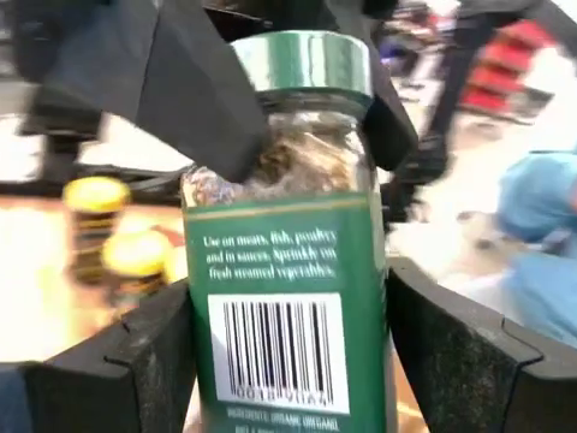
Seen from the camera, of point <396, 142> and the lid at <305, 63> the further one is point <396, 142>.
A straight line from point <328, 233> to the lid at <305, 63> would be 35 millimetres long.
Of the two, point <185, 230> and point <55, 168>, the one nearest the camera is point <185, 230>.
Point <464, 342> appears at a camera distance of 71 millimetres.
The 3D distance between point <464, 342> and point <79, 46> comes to 112 millimetres.
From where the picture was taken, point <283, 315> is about 79 millimetres away.
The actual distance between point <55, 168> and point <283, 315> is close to 488 millimetres.
